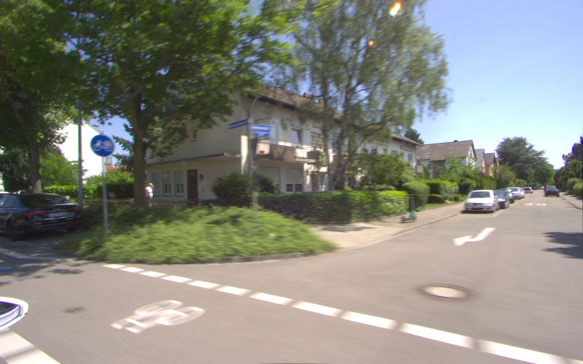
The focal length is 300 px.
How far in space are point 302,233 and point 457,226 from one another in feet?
27.7

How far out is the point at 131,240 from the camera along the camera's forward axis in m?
7.37

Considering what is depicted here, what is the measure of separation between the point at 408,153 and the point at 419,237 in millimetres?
29777

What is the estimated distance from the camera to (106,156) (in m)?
8.08

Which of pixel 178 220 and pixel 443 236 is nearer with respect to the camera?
pixel 178 220

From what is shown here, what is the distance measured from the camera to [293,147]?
19161 millimetres

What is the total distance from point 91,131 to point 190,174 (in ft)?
107

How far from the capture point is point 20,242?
9455 millimetres

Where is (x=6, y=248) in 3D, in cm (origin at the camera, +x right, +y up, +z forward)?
(-821, -169, 857)

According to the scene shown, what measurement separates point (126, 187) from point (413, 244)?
22006 millimetres

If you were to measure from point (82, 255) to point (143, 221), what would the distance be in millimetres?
1746

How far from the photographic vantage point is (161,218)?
28.9ft

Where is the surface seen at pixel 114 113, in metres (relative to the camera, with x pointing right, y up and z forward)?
(-5.89, 2.35, 9.87)

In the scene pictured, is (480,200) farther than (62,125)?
Yes

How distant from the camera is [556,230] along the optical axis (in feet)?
37.0

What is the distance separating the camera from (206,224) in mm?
8520

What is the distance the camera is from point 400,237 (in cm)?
1023

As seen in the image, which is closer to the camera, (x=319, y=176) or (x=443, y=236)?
(x=443, y=236)

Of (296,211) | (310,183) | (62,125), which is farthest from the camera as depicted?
(310,183)

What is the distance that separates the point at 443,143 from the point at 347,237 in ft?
198

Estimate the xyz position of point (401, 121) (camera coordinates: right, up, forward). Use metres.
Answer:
(4.67, 2.71, 12.70)

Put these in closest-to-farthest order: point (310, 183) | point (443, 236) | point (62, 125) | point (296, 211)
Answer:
point (443, 236) < point (296, 211) < point (62, 125) < point (310, 183)

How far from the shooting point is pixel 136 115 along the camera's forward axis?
9992 mm
